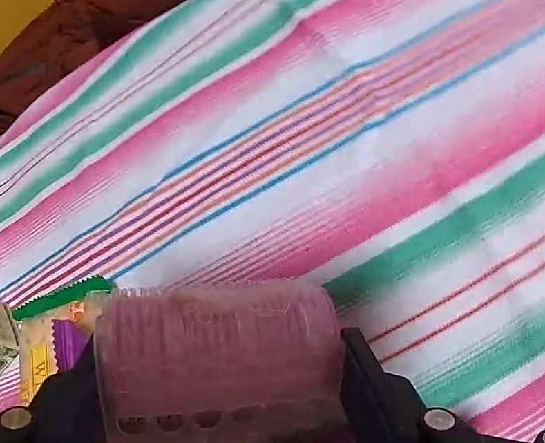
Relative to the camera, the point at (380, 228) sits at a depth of 5.7 inches.
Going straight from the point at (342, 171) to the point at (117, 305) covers 3.7 inches.
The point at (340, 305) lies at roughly 5.5 inches from the camera.
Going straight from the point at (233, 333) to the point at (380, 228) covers 2.6 inches.
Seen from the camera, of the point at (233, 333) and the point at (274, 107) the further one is the point at (274, 107).
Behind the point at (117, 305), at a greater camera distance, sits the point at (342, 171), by 1.9 inches.
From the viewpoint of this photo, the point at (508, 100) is 5.7 inches away.
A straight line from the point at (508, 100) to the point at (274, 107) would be 3.9 inches long.
